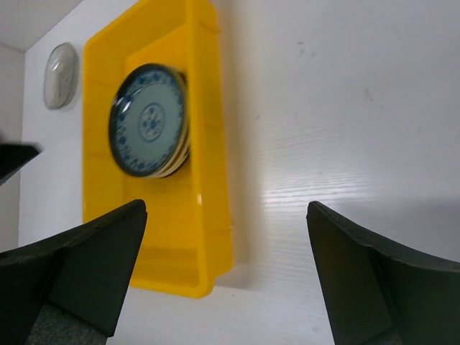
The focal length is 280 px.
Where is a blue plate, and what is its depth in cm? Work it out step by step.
Location: (147, 114)
Edge pixels: (140, 176), (153, 64)
Span in pixels = √((153 − 140)² + (176 − 64)²) = 113 px
Actual span ≈ 14.8 cm
Depth = focal length × actual span / span in pixels = 280 × 14.8 / 113 = 36.7 cm
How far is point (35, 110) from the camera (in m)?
0.719
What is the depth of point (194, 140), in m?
0.295
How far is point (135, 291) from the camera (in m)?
0.433
